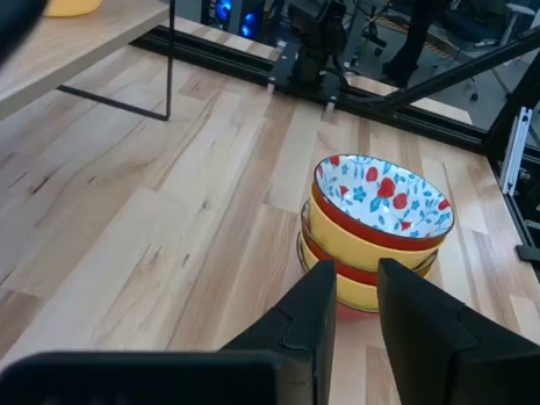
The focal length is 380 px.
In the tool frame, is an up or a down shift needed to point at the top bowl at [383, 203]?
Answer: Down.
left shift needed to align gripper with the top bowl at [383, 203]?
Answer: No.
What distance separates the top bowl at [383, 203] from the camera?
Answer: Roughly 36.1 cm.
